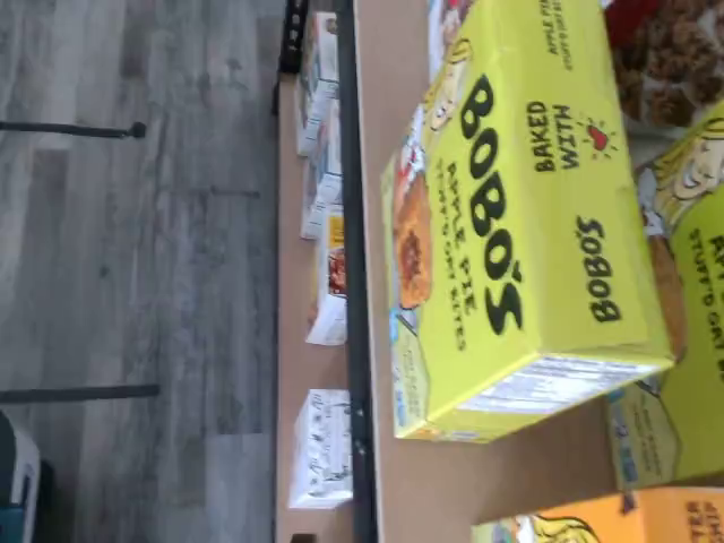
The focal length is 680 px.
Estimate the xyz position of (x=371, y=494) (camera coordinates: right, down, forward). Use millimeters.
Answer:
(0, 106, 344)

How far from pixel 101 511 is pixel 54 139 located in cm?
62.9

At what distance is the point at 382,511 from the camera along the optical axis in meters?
0.325

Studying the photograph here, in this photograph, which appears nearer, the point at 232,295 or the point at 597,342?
the point at 597,342

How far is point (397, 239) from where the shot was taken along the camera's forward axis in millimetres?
348

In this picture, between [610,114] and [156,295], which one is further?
[156,295]

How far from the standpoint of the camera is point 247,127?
1254mm

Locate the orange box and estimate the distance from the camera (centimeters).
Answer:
(634, 524), 19.5 centimeters

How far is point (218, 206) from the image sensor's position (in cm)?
117.4

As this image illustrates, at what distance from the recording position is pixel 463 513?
0.330 meters

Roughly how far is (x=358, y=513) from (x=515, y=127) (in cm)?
22.1

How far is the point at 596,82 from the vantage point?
251 mm

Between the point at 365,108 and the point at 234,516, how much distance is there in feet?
2.394

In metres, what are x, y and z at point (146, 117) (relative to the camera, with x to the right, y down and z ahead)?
(-0.402, -0.298, 1.226)

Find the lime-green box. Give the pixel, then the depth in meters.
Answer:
[509, 216], 0.232 meters

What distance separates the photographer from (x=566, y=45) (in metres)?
0.255

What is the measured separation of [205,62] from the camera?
1300mm

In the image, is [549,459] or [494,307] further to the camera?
[549,459]

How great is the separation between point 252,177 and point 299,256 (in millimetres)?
215
